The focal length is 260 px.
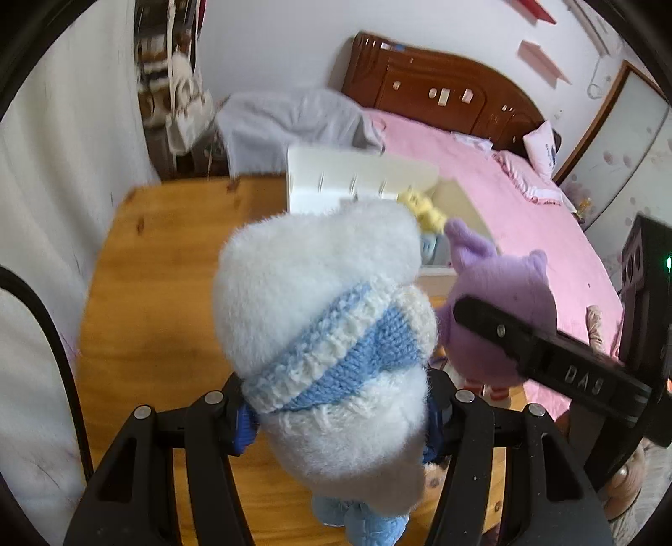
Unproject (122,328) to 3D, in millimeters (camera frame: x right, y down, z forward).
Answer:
(-271, 61, 239)

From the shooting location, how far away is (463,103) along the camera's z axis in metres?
0.98

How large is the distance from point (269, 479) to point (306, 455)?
0.20 metres

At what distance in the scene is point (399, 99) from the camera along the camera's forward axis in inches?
36.79

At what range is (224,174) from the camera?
69.9 centimetres

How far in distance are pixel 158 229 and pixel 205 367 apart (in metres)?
0.23

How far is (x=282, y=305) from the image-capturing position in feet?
0.22

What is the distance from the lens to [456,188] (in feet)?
1.38

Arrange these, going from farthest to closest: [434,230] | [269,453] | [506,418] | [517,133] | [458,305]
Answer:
[517,133] > [434,230] > [269,453] > [458,305] > [506,418]

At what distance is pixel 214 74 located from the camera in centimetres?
72.5

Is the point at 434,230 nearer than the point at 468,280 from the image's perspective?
No

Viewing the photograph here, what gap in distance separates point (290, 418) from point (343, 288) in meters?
0.04

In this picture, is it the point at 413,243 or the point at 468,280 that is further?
the point at 468,280

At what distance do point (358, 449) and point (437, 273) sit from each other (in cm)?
25.2

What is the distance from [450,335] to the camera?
15.3 cm

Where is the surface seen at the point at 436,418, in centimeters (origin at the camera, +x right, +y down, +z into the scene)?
(3.2, 4.4, 7.0)

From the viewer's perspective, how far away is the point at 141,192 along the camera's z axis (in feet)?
1.17

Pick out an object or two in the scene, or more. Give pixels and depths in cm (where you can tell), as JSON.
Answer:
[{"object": "wooden table", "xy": [143, 310], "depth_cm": 25.9}, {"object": "blue-and-white knitted band", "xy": [324, 319]}]
